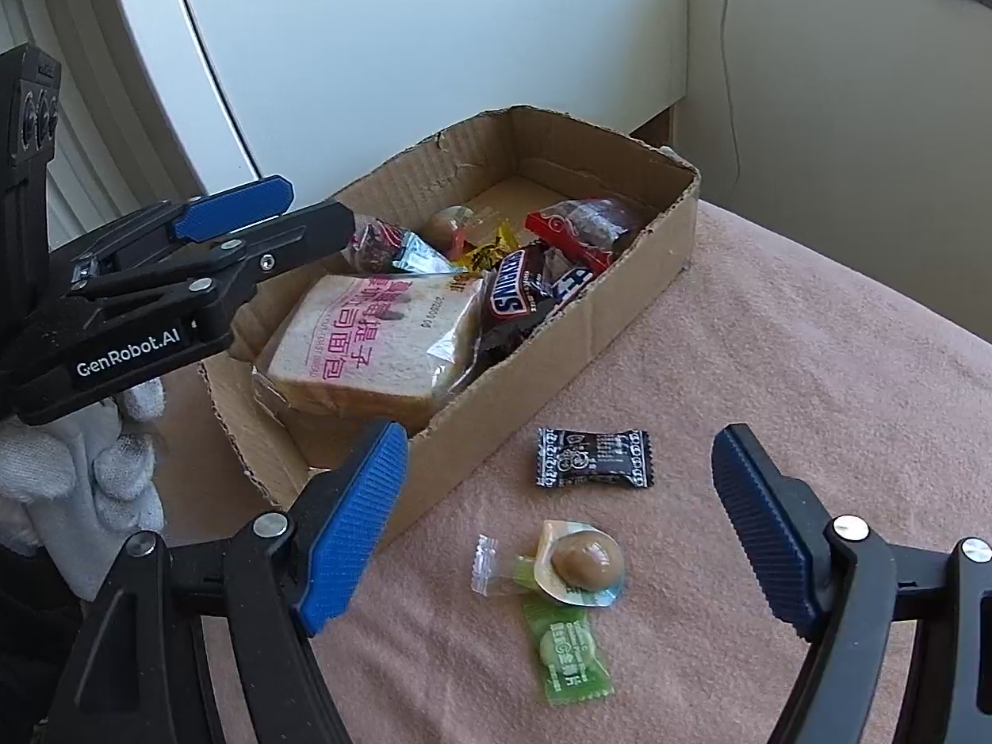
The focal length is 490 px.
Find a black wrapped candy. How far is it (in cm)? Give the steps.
Position in the image: (593, 459)
Endpoints: (535, 458), (651, 458)
Size in pixels = 651 − 535 = 116 px
Actual size ≈ 5.2 cm
Distance = focal length × actual size / size in pixels = 490 × 5.2 / 116 = 22.0 cm
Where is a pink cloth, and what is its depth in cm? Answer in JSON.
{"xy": [831, 370], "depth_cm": 22.6}
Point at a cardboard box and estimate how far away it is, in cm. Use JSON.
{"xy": [553, 370], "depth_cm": 21.6}
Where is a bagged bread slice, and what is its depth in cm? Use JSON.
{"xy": [371, 347], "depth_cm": 20.6}
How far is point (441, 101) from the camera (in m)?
0.399
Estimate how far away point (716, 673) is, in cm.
14.1
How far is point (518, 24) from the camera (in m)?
0.419
